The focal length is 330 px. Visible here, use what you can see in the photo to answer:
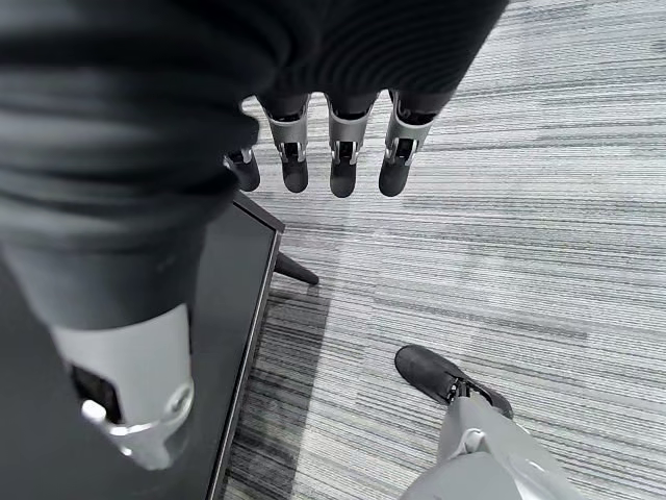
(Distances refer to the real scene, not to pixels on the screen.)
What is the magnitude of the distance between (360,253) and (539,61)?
0.491m

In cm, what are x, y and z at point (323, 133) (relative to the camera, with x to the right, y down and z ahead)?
(1.5, -31.0, 78.4)

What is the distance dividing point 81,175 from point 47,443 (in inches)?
10.33

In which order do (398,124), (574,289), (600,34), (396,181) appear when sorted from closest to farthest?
(398,124), (396,181), (574,289), (600,34)

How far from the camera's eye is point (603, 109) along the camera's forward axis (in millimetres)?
561

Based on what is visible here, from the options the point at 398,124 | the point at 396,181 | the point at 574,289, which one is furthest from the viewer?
the point at 574,289

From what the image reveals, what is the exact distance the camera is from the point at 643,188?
0.509 metres

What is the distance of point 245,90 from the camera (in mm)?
60

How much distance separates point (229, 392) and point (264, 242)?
18.8 cm

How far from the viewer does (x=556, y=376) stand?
0.487 metres

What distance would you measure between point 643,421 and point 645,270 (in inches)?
8.32

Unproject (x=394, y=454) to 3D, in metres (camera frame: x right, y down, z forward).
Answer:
(0.127, 0.310, 0.541)

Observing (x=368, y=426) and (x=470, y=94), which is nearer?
(x=368, y=426)

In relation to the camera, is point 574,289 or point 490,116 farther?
point 490,116

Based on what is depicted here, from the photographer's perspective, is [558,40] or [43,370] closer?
[43,370]

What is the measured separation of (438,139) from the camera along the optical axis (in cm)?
66.3

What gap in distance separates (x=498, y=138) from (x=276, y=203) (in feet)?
1.557

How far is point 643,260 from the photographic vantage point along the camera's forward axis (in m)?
0.485

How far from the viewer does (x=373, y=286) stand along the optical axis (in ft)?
2.071

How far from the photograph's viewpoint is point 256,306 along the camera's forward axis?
426mm

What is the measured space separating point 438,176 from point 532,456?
1.643 ft

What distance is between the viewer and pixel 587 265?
0.510 metres

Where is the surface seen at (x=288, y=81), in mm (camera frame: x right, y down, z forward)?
(-7, -44, 79)
